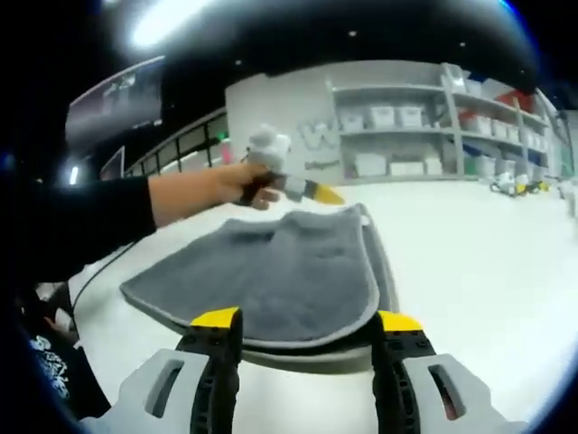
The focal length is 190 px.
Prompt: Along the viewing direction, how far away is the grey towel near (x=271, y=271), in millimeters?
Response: 216 mm

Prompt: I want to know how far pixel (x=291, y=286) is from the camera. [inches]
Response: 7.2 in

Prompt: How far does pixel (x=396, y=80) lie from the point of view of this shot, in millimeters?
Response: 1974 mm

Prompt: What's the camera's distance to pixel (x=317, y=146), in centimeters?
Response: 260.2 cm

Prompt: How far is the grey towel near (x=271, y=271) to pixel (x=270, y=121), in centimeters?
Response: 287.9 cm

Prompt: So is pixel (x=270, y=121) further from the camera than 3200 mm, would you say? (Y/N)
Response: N

